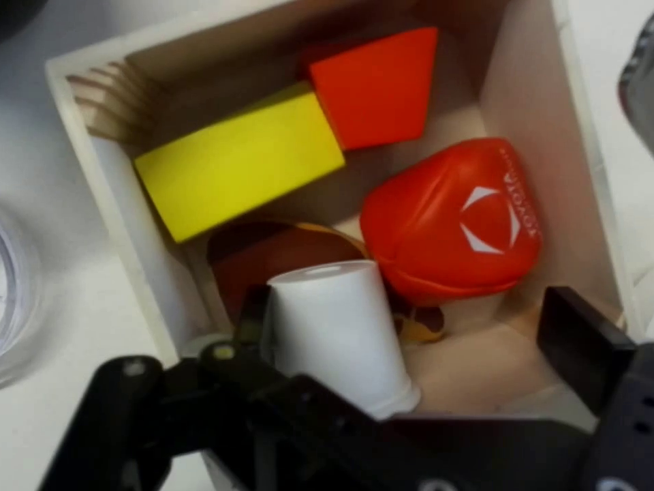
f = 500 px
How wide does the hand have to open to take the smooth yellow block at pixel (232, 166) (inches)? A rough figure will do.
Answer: roughly 1 in
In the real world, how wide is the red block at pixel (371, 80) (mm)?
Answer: roughly 34 mm
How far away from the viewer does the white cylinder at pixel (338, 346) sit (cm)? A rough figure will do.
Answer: roughly 15 cm
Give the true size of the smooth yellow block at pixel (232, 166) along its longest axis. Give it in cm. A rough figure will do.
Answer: roughly 6 cm
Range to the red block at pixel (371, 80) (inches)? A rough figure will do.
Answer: roughly 6 in
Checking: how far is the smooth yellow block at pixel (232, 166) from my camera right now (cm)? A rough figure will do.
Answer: roughly 15 cm
